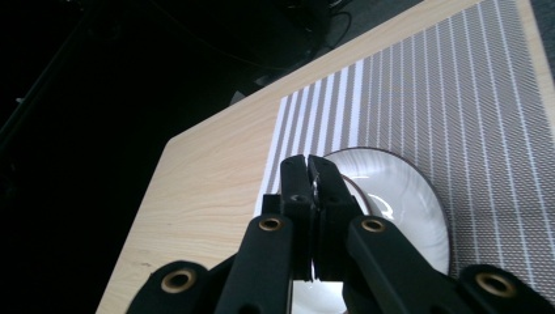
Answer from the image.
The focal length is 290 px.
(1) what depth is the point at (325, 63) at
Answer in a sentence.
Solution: That's 0.428 m.
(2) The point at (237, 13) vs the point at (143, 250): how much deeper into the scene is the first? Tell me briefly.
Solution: Roughly 0.883 m.
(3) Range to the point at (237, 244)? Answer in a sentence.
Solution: It's roughly 0.383 m from the lens.
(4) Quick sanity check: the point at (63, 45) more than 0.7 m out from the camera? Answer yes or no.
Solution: Yes.
